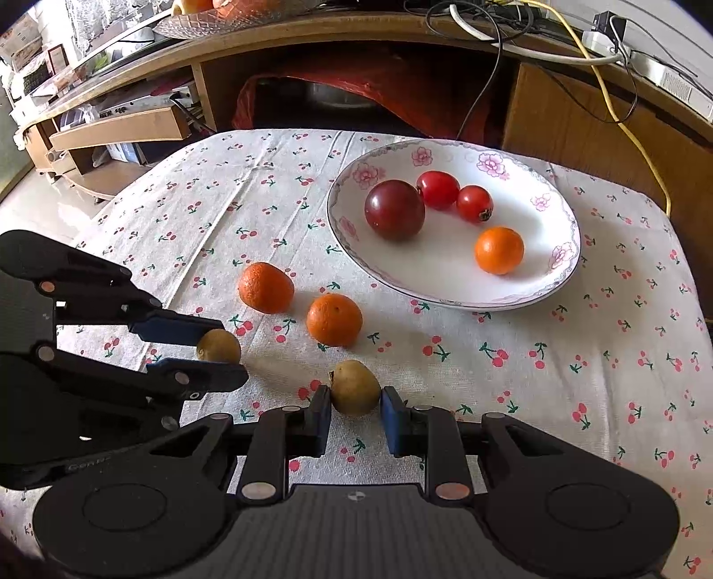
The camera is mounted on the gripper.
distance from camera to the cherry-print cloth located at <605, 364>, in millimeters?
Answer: Somewhere near 169 millimeters.
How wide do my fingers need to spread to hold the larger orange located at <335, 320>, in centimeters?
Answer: It measures about 3.1 centimeters.
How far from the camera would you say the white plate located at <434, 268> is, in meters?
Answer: Around 0.214 meters.
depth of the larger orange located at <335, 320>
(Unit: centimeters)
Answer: About 18.1 centimeters from the camera.
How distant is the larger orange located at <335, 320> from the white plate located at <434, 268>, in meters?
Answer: Looks like 0.079 meters.
